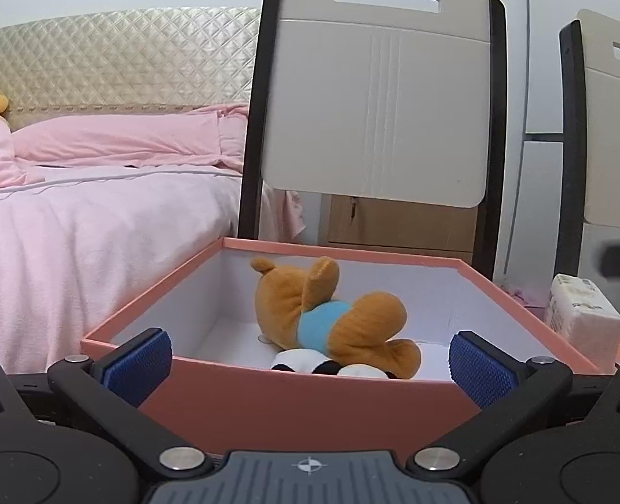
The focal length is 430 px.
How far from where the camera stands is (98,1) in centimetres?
122.5

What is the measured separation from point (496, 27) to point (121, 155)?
0.770 meters

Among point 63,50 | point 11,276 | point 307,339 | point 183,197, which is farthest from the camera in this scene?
point 63,50

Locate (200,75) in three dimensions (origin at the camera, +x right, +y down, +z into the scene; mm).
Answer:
(-334, -534, 1218)

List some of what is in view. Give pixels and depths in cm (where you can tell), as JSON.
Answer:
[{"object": "bear", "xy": [325, 325], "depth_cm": 37.4}, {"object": "panda", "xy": [319, 365]}, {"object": "box", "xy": [290, 406], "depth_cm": 20.8}, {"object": "tissue pack", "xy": [583, 313], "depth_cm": 32.0}]

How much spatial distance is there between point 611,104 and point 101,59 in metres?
1.374

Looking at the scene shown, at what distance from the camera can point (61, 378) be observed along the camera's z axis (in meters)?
0.083

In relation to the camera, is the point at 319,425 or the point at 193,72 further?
the point at 193,72

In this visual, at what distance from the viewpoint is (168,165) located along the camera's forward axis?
0.849 metres

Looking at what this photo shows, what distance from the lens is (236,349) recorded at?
0.471 m

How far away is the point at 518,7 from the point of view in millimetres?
1238

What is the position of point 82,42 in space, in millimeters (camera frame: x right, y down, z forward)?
(-756, -682, 1173)

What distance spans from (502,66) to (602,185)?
0.226 meters

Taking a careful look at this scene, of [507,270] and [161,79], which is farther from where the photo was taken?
[507,270]

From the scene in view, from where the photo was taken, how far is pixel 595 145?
20.22 inches

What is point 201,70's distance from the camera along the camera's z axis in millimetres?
1217

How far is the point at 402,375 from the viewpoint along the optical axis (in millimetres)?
362

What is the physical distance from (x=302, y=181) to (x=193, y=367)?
1.237 ft
